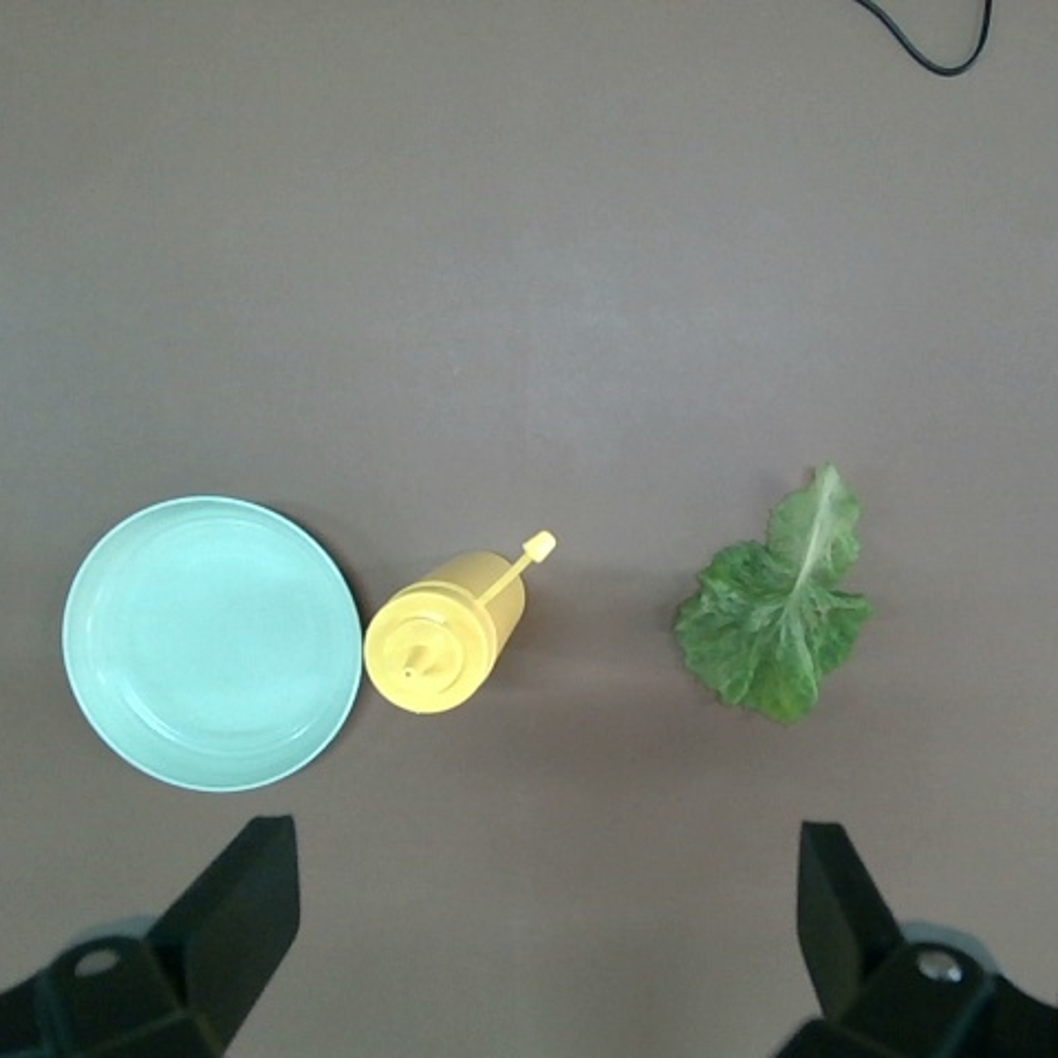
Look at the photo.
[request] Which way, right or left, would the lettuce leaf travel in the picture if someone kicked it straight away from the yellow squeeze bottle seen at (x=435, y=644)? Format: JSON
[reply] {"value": "right"}
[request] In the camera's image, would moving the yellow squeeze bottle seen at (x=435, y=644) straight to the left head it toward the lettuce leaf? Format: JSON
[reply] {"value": "no"}
